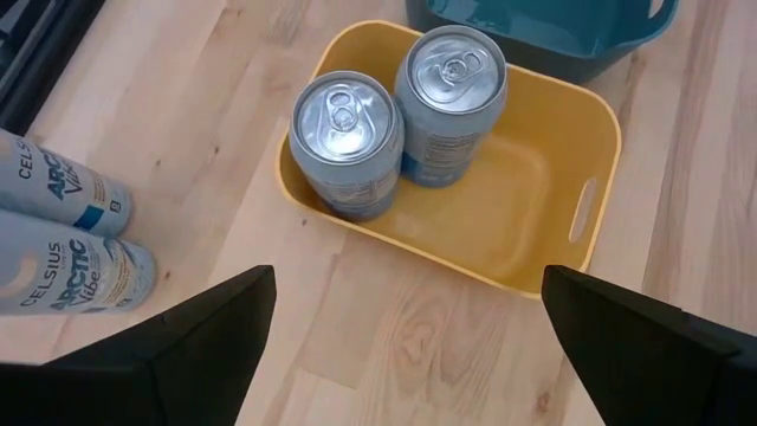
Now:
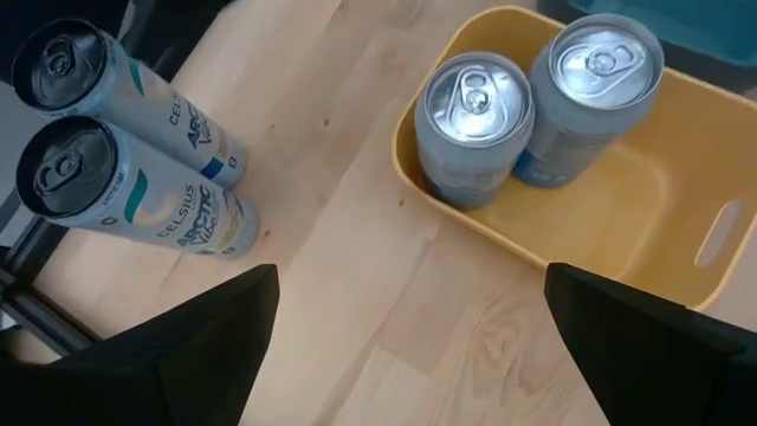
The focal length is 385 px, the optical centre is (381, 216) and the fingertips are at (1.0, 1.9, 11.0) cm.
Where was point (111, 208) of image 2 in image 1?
out of view
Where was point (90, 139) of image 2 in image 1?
out of view
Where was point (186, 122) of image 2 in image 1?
[43, 173]
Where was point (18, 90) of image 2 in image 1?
out of view
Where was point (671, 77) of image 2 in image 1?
[522, 75]
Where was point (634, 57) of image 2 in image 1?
[482, 63]
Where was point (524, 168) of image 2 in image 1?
[413, 172]
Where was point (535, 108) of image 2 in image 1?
[402, 118]
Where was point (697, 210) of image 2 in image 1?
[567, 189]
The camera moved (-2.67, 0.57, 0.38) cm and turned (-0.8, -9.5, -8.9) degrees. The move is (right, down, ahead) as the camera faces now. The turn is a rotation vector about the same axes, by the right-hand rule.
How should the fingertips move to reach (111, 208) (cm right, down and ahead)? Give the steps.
Match in image 1: out of view, so can't triangulate
Depth ~ 18.5 cm
Right of the camera ~ -13.2 cm
Down from the camera ~ -0.4 cm
From the fingertips = (right, down, depth) - fingertips = (-13.2, -0.4, 18.5) - (1.0, 1.9, 11.0) = (-14.2, -2.3, 7.5) cm
Between the fingers? no
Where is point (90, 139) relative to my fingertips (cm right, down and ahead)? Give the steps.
Match in image 1: out of view, so can't triangulate
Depth ~ 18.8 cm
Right of the camera ~ -14.4 cm
Down from the camera ~ -3.9 cm
From the fingertips = (right, down, depth) - fingertips = (-14.4, -3.9, 18.8) - (1.0, 1.9, 11.0) = (-15.4, -5.8, 7.8) cm
Between the fingers? no
